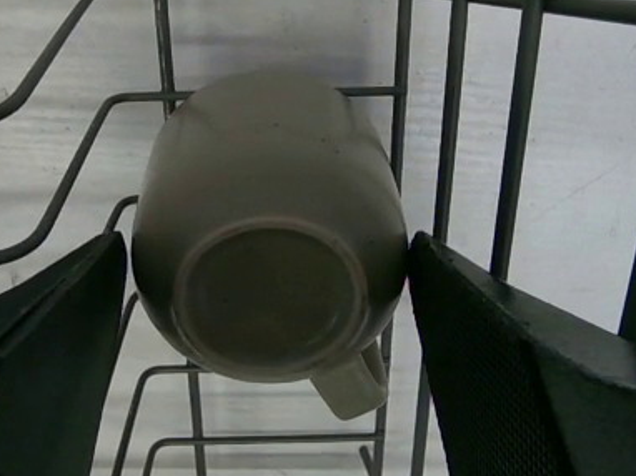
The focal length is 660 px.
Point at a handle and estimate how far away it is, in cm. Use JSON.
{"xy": [352, 388], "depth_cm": 15.5}
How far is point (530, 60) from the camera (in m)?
0.115
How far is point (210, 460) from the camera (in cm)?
25.6
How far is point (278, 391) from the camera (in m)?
0.242
